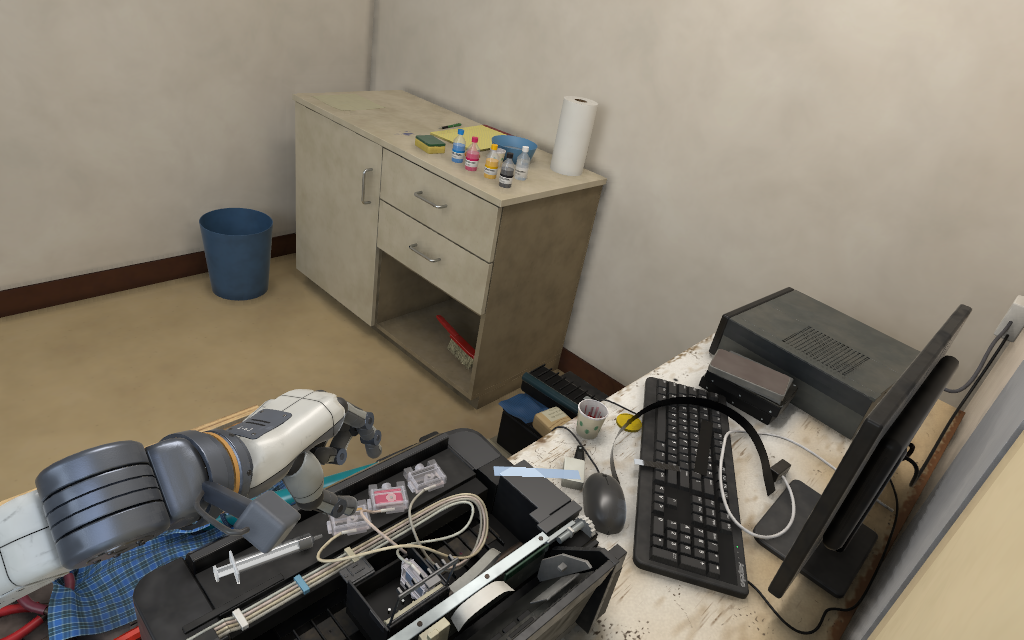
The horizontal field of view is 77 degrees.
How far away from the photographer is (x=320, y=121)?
2.340 metres

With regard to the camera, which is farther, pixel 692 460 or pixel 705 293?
pixel 705 293

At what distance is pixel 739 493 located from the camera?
1014 mm

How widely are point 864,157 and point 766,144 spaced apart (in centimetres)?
25.5

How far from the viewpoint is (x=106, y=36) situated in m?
2.113

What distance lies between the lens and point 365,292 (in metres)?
2.447

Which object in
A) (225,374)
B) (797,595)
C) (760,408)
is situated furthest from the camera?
(225,374)

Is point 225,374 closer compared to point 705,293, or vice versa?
point 705,293

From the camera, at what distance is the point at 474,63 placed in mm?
2446

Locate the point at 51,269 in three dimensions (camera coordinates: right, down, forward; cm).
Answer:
(-166.2, -18.2, 231.9)

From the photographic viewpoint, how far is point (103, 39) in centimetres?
211.1

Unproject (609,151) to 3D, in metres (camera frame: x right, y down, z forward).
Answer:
(0.325, -0.562, 2.141)

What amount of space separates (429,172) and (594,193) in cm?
56.1

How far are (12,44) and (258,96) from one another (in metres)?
0.800

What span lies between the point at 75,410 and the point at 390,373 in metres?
0.973

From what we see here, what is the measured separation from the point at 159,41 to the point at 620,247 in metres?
1.752

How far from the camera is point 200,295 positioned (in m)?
2.595

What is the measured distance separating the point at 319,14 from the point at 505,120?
2.994 feet

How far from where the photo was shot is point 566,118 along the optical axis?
6.668 feet

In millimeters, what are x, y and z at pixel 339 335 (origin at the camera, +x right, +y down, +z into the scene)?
(-676, 61, 2517)

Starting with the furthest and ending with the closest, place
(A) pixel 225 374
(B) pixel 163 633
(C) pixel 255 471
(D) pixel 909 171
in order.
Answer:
1. (A) pixel 225 374
2. (D) pixel 909 171
3. (B) pixel 163 633
4. (C) pixel 255 471

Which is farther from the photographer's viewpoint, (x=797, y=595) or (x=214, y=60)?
(x=214, y=60)

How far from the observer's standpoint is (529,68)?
7.462ft
